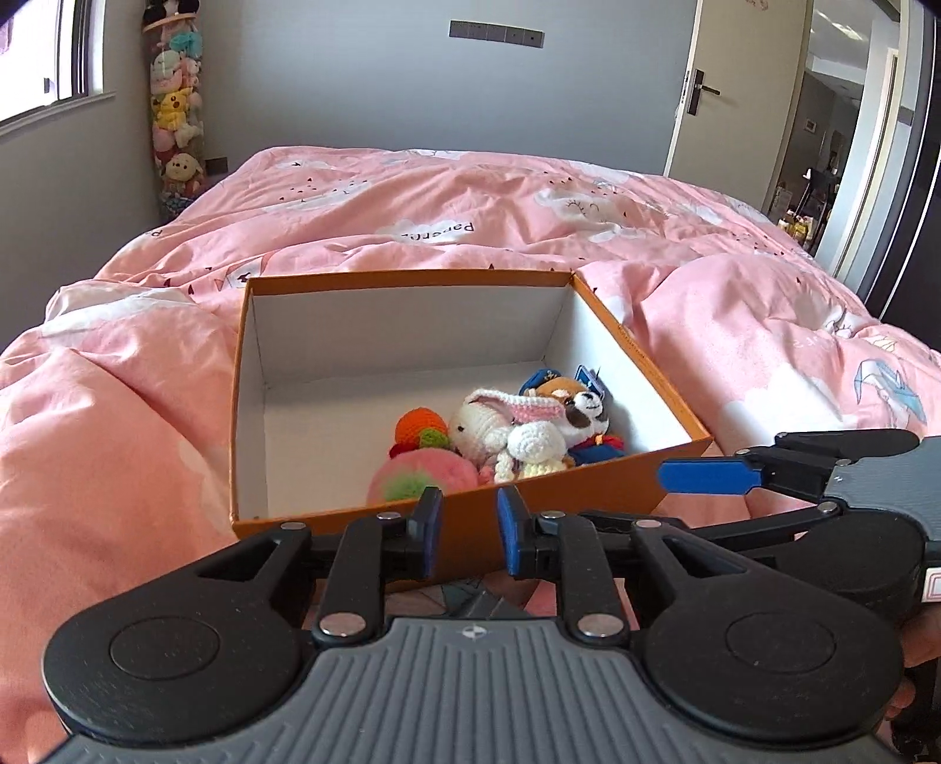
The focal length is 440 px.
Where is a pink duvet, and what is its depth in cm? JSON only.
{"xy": [118, 424], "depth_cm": 22.8}
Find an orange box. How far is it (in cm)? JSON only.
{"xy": [637, 352], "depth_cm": 33.4}
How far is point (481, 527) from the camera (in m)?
0.23
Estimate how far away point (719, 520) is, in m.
0.33
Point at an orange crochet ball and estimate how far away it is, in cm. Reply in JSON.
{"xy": [419, 424], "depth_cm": 33.4}
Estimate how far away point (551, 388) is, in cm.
35.4
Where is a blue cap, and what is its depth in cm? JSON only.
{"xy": [540, 378], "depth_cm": 36.7}
